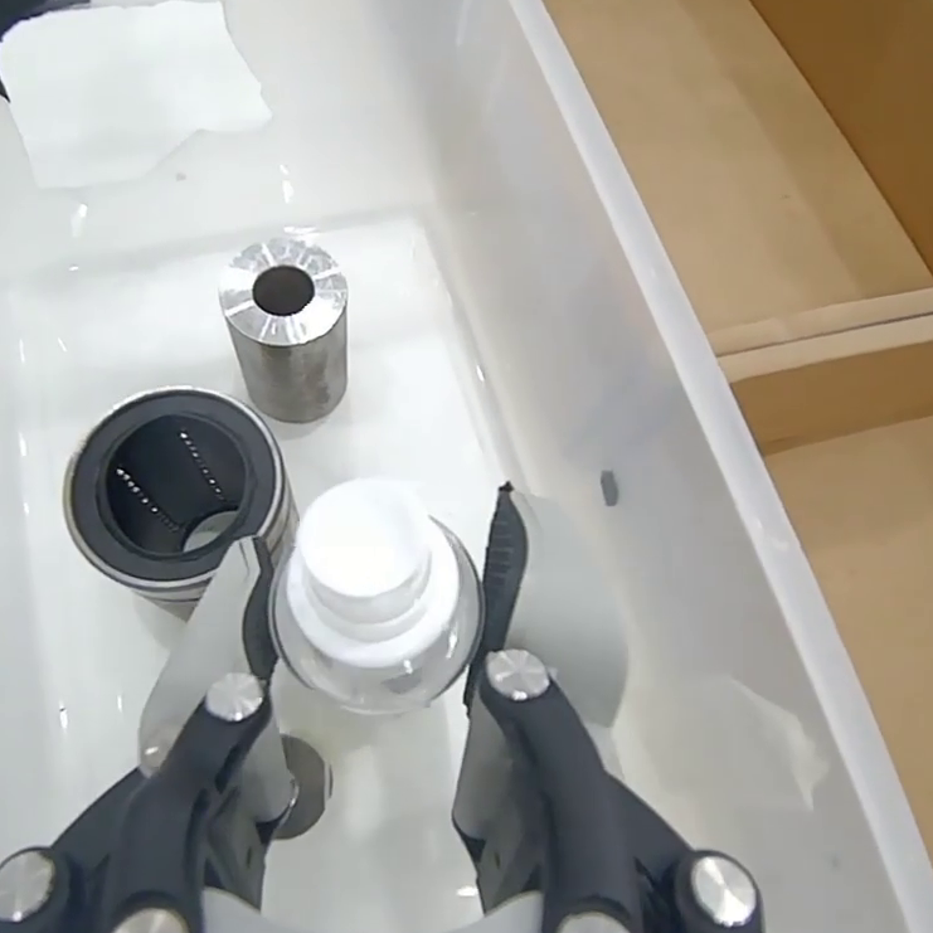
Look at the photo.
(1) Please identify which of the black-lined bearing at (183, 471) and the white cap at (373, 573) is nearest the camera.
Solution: the white cap
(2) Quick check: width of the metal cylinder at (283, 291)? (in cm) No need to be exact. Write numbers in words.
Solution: three centimetres
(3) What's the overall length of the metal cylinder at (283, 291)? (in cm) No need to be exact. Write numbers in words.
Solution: six centimetres
